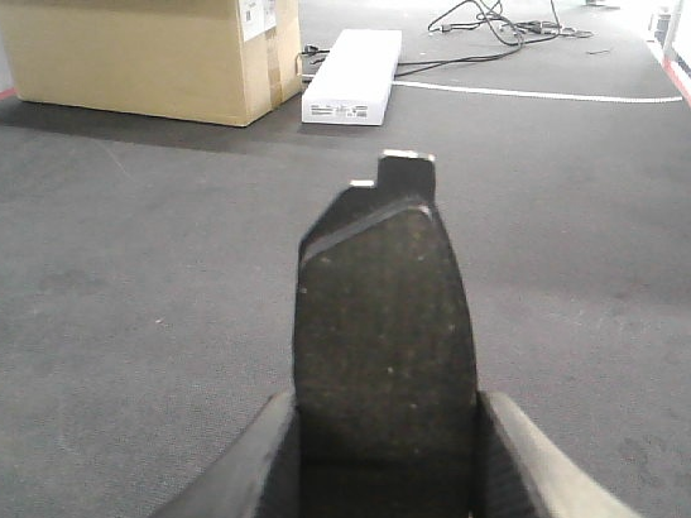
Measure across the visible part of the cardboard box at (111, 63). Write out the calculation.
True size: about 49.7 cm
Opposite edges: (10, 63), (298, 63)
Size in pixels = 298 - 10 = 288 px
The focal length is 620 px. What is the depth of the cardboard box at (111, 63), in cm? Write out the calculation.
Depth = focal length * true size / size in pixels = 620 * 49.7 / 288 = 107.0 cm
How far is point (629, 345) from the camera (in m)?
0.554
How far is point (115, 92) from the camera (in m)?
1.071
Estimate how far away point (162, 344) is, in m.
0.548
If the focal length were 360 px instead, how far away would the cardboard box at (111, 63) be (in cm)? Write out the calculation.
Depth = focal length * true size / size in pixels = 360 * 49.7 / 288 = 62.1 cm
